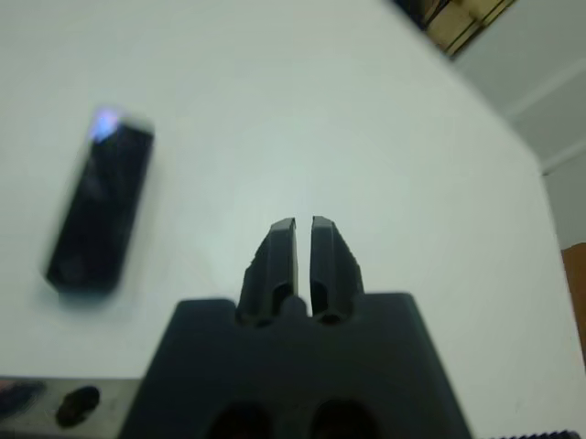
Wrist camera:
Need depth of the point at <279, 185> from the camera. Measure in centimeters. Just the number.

19.0

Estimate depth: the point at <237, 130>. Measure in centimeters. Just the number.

18.9

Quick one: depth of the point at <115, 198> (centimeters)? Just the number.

12.4

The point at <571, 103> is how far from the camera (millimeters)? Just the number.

1815

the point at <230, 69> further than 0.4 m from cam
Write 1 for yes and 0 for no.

0

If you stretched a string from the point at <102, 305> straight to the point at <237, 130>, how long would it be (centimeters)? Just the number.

13.3

